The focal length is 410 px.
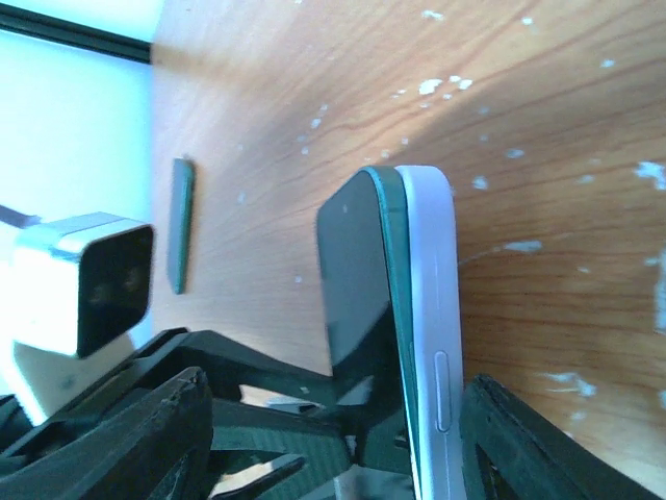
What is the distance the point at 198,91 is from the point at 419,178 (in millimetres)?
392

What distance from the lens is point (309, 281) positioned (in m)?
0.218

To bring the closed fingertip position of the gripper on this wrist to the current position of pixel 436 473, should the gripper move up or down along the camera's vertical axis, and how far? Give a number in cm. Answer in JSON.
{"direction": "down", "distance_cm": 2.1}

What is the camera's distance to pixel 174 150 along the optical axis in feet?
1.723

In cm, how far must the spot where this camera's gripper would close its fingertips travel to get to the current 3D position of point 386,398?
2.1

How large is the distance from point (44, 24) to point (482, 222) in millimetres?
816

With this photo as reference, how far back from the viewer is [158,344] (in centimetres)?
19.2

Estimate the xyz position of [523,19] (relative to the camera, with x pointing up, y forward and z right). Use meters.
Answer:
(0.065, 0.115, 0.055)

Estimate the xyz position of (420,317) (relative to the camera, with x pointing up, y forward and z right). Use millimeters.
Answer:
(-17, 97, 21)

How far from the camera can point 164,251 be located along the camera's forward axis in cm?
56.4

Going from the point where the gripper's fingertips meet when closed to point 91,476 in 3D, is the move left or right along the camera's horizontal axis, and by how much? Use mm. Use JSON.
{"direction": "left", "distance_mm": 34}

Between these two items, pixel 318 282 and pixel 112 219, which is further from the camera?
pixel 318 282

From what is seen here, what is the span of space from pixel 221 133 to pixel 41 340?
0.833 feet

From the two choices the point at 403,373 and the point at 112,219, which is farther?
the point at 112,219

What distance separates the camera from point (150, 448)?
0.226 feet

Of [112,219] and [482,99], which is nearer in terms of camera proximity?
[482,99]

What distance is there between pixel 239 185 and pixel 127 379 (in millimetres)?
187

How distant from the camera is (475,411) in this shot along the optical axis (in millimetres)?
91

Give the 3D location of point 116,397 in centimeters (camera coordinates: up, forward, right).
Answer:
(-5.2, 14.2, -7.6)

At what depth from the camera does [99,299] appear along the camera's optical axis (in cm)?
13.9

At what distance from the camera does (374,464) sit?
12.6 cm

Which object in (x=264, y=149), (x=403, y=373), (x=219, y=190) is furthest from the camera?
(x=219, y=190)

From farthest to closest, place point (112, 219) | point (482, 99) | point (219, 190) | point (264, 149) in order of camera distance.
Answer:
point (219, 190)
point (264, 149)
point (112, 219)
point (482, 99)

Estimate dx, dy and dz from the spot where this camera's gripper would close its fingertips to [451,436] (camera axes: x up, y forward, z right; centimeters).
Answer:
(-1.3, 0.2, 2.7)

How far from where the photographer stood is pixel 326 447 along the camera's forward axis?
13.5cm

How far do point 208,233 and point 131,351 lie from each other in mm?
213

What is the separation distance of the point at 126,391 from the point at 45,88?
726 mm
